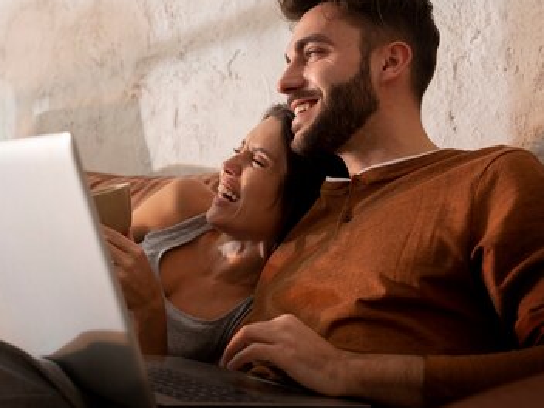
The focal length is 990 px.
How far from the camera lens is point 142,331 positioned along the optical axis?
1445 millimetres

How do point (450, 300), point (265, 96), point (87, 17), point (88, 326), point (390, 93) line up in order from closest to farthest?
1. point (88, 326)
2. point (450, 300)
3. point (390, 93)
4. point (265, 96)
5. point (87, 17)

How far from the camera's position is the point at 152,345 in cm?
146

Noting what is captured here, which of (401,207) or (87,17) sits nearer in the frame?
(401,207)

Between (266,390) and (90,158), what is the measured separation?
1.59m

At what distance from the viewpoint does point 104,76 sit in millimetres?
2496

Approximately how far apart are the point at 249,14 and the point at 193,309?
2.44ft

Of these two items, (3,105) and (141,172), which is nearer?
(141,172)

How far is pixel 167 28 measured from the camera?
229 cm

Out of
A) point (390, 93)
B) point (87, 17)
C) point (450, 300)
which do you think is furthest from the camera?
point (87, 17)

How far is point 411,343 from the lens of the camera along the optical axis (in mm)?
1209

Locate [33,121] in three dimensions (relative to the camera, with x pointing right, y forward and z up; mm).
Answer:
(-676, 2800, 234)

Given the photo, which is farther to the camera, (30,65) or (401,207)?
(30,65)

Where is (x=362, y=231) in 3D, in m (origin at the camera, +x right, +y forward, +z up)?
(0.12, 1.35, -0.04)

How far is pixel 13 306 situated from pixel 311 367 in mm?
347

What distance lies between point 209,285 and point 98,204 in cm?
27

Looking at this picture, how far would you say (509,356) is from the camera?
1.06 metres

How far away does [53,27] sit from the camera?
2.68m

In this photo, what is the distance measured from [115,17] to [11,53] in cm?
56

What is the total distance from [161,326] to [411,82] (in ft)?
1.73

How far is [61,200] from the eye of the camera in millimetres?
912

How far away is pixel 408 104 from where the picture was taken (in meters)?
1.51

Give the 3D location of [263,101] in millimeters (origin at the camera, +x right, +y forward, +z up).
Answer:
(-17, 2028, 210)
